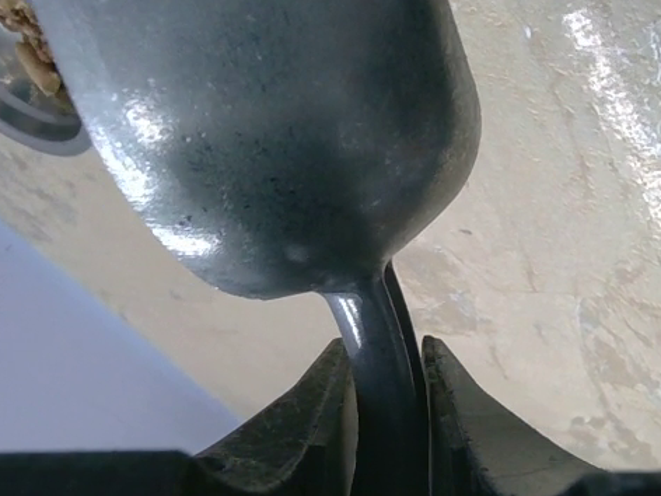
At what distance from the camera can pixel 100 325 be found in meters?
0.707

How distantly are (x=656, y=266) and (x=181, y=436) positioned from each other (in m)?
0.649

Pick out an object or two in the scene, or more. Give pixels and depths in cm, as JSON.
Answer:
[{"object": "grey metal scoop", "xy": [255, 104], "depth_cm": 9.0}]

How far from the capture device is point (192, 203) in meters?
0.096

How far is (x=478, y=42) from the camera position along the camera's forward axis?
206mm

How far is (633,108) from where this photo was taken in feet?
0.630

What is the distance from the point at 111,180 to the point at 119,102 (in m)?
0.360

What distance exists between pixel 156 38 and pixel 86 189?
0.406 meters

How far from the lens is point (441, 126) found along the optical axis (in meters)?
0.097

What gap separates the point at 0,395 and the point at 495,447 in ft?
2.224

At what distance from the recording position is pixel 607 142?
0.676ft

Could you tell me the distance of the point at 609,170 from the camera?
0.214m

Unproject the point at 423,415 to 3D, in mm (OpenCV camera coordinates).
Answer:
(17, 31, 110)

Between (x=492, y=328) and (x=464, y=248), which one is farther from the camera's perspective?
(x=492, y=328)

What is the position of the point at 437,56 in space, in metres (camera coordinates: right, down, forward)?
(0.017, -0.030, 0.094)

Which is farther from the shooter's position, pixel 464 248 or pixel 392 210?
pixel 464 248

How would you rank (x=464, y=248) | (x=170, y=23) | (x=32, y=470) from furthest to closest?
(x=464, y=248) > (x=170, y=23) > (x=32, y=470)

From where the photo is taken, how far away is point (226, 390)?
0.685 meters
